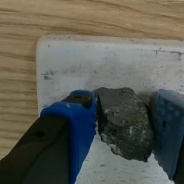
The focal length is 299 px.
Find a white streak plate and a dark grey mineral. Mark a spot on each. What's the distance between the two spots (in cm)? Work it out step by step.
White streak plate: pixel (117, 62), depth ≈ 11.1 cm
Dark grey mineral: pixel (122, 121), depth ≈ 12.1 cm
Difference in the image plane ≈ 2.3 cm
Depth difference = 12.1 − 11.1 = 1.0 cm
Total distance = √(difference in the image plane² + depth difference²) = √(2.3² + 1.0²) = 2.5 cm
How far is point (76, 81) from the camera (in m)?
0.113
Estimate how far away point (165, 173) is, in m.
0.131
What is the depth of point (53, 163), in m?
0.101
